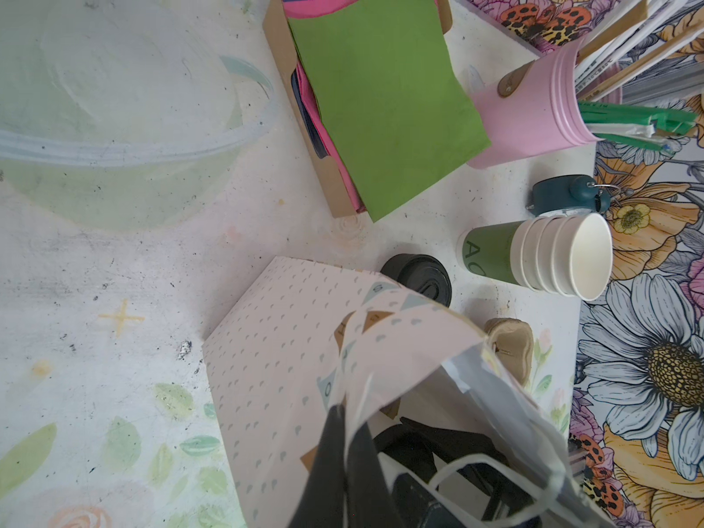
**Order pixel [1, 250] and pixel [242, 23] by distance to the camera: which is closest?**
Closer: pixel [1, 250]

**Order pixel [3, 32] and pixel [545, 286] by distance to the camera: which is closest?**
Closer: pixel [3, 32]

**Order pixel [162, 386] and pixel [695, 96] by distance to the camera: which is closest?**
Closer: pixel [162, 386]

